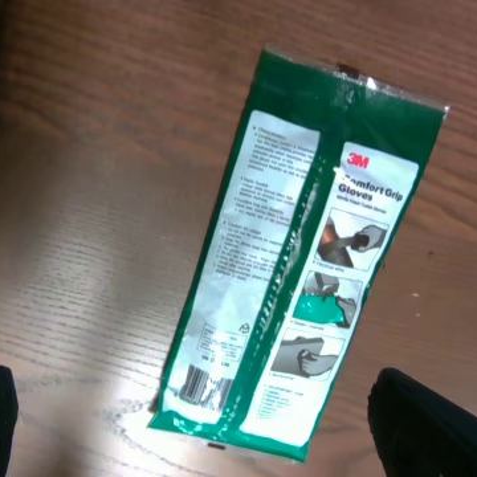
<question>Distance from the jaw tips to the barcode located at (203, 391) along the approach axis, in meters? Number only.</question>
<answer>0.182</answer>
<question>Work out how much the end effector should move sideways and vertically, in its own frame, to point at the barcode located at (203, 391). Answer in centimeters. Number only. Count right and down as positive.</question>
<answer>1.1, 18.7</answer>
